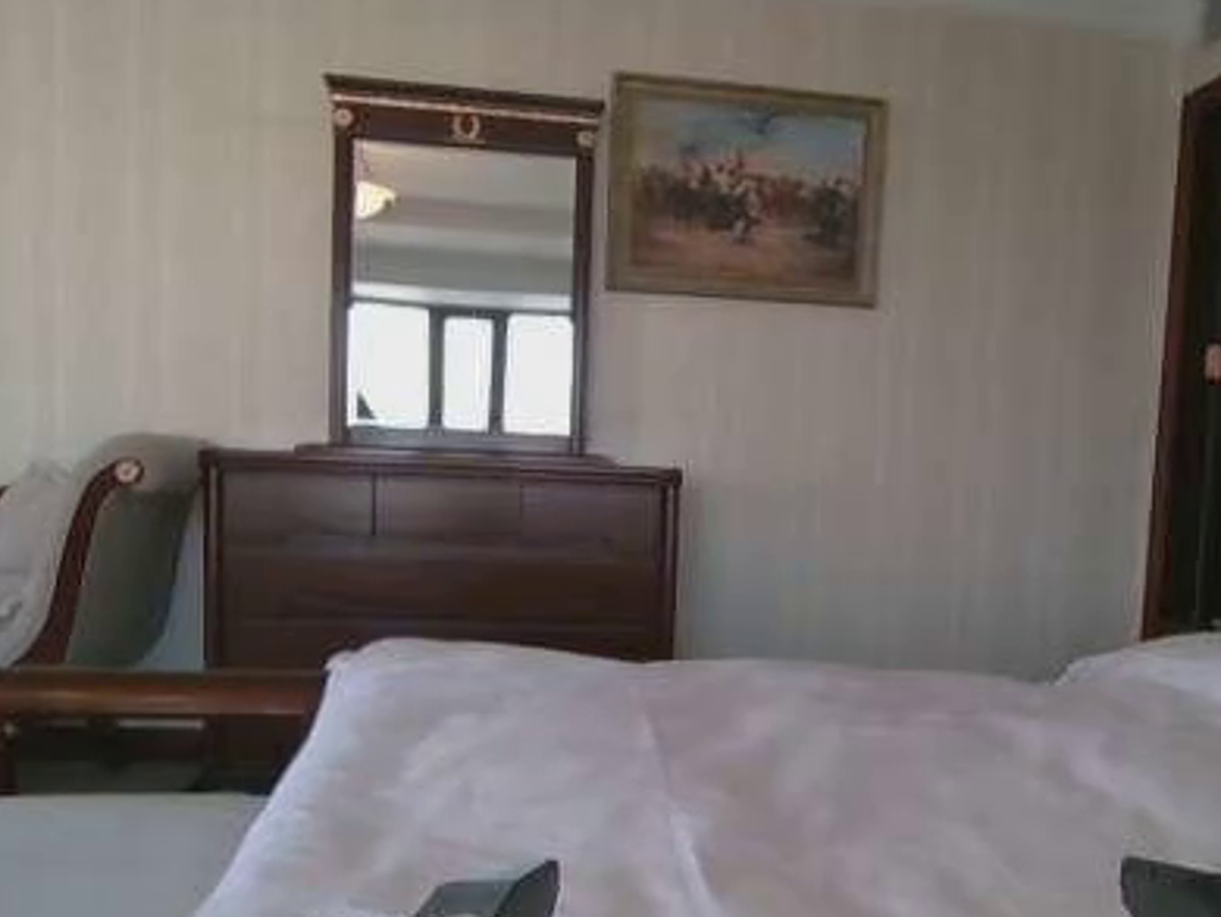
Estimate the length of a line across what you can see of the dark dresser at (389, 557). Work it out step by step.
Physical span ≈ 111.5 cm
Edge pixels: (208, 557), (674, 557)
Span in the image = 674 - 208 = 466 px
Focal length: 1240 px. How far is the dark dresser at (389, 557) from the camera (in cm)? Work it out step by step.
Depth = focal length × physical span / span in the image = 1240 × 111.5 / 466 = 296.7 cm
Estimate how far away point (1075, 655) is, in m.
3.912
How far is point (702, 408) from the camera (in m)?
3.594
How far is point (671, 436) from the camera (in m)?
3.584
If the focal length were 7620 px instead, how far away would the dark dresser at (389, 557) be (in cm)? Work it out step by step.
Depth = focal length × physical span / span in the image = 7620 × 111.5 / 466 = 1823.2 cm
